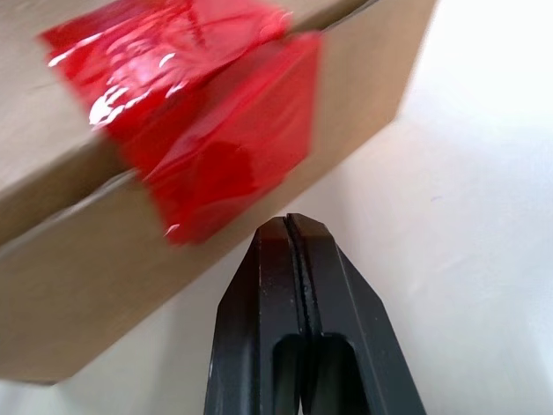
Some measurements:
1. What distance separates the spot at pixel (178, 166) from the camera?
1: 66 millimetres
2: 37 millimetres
1
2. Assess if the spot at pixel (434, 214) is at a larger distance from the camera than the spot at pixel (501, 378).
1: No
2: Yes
2
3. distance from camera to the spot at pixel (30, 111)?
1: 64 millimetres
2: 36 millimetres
1
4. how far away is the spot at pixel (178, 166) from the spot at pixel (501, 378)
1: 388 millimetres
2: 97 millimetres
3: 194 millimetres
2
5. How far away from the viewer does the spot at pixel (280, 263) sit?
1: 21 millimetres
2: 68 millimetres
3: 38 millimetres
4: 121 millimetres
2
